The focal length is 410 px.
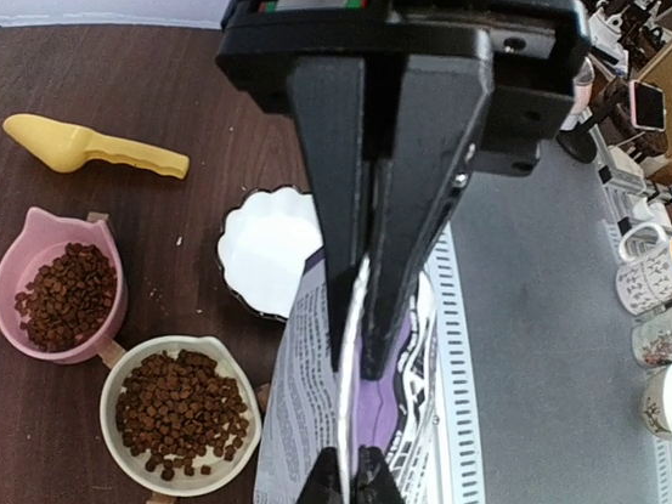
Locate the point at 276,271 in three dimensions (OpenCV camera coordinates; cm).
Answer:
(-5.8, 1.9, 39.7)

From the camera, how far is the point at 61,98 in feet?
1.404

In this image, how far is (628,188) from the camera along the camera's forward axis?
662 mm

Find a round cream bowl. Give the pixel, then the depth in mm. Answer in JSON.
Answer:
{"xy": [117, 435], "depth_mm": 275}

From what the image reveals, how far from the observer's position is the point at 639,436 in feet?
1.423

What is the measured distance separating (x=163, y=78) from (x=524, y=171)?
19.82 inches

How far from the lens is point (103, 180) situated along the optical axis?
0.400 meters

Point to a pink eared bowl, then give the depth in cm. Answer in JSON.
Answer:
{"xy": [9, 269], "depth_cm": 28.9}

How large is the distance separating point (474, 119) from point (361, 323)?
0.053 metres

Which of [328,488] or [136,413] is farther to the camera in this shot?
[136,413]

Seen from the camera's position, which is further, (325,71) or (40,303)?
(40,303)

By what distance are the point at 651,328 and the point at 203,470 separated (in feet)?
1.967

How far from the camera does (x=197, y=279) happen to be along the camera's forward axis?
1.257 ft

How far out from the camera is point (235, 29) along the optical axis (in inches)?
3.79

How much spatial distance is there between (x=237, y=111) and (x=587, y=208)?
56.6 cm

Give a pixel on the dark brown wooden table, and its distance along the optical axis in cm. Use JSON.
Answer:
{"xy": [129, 72], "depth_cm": 47.3}

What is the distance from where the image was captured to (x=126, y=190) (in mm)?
402

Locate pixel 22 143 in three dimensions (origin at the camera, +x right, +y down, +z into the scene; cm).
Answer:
(-34.6, -11.9, 35.0)

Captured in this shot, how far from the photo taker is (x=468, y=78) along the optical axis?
0.081 metres

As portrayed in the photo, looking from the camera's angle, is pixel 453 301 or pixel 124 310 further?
pixel 453 301

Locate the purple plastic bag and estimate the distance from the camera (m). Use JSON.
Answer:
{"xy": [299, 423], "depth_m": 0.188}
